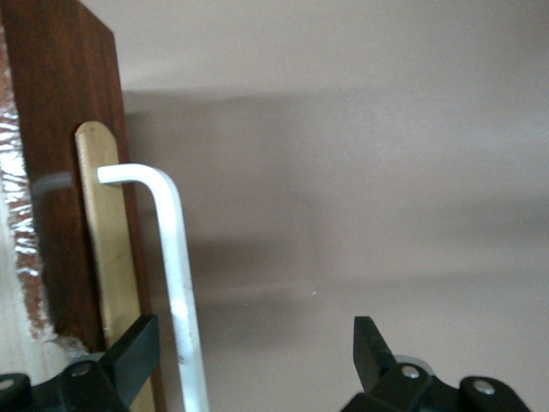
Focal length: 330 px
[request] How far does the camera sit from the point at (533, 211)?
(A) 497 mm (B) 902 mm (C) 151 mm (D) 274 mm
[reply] (D) 274 mm
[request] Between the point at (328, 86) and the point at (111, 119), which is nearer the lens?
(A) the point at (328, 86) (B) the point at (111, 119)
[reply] (B) the point at (111, 119)
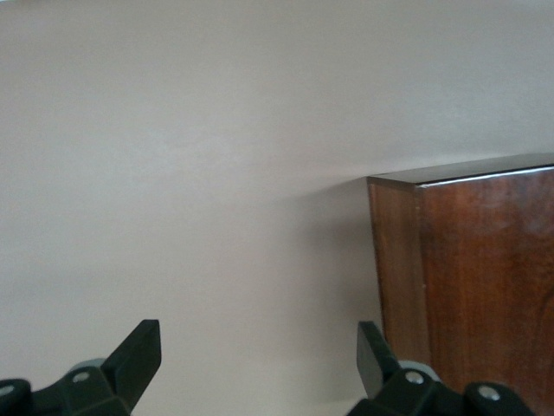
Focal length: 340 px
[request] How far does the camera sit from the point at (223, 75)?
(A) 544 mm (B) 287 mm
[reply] (A) 544 mm
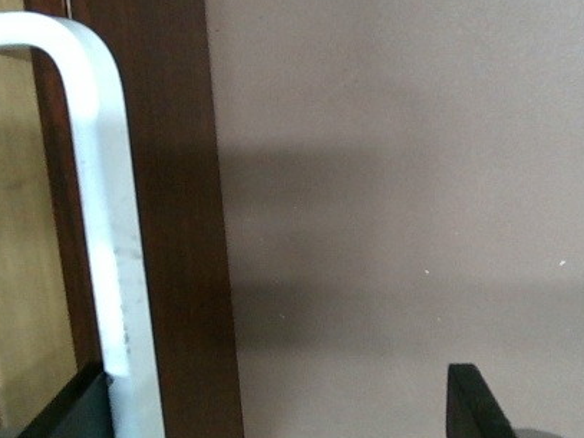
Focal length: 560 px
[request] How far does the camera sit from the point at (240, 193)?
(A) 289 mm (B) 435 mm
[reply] (A) 289 mm
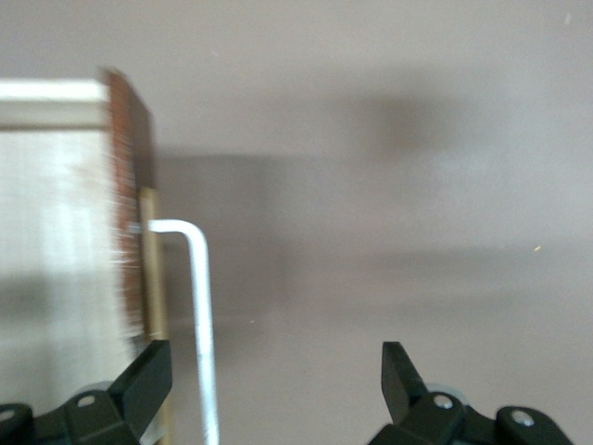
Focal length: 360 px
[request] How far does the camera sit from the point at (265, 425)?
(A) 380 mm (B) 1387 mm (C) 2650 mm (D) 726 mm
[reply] (A) 380 mm
